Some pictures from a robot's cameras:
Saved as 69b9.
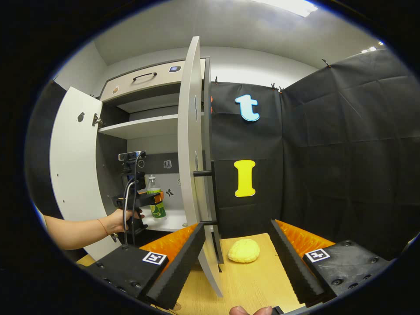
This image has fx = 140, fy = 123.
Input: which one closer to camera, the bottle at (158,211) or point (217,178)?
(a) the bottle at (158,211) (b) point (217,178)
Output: (a)
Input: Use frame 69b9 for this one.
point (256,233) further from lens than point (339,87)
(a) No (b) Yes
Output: (b)
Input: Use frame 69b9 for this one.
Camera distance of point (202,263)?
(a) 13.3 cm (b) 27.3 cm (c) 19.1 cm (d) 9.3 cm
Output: (c)
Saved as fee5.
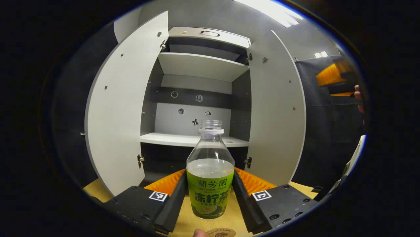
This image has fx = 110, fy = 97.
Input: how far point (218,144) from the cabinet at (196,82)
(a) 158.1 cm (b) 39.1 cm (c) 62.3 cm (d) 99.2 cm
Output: (b)
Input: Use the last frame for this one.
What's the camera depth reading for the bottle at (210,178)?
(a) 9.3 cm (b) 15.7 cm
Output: (a)
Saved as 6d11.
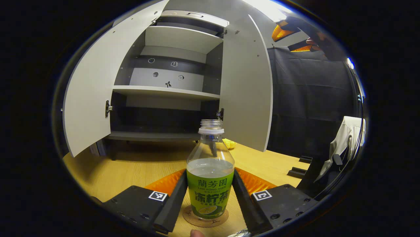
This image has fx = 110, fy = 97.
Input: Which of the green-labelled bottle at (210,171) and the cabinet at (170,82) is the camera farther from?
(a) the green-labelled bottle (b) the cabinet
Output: (b)
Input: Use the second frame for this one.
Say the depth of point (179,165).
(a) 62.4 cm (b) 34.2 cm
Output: (b)
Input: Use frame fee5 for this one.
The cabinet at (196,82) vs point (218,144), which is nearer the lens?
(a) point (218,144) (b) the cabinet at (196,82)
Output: (a)
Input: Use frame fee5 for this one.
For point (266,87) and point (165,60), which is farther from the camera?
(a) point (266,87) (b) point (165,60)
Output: (b)
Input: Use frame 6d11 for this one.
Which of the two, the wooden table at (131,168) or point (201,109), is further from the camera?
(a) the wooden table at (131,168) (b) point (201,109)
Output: (b)
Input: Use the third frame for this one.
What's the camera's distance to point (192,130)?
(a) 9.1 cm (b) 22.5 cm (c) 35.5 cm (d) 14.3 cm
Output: (c)
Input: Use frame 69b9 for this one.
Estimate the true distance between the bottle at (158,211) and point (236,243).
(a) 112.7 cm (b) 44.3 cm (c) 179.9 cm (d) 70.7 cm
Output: (b)
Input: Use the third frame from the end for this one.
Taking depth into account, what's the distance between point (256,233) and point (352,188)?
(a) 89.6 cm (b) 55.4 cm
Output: (a)
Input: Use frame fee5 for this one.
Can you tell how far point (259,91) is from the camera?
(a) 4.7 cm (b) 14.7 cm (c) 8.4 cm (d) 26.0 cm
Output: (d)
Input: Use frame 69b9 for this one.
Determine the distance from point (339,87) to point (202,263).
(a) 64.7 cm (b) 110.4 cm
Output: (b)
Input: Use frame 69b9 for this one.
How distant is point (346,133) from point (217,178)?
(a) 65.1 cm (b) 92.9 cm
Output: (b)
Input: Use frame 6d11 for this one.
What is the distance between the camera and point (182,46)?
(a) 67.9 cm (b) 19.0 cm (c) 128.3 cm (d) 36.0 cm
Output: (d)
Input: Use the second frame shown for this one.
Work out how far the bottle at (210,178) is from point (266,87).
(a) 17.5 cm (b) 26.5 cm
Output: (b)
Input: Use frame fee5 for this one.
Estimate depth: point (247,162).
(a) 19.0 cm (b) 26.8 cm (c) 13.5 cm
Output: (b)
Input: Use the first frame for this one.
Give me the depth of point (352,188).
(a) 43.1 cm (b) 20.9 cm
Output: (a)
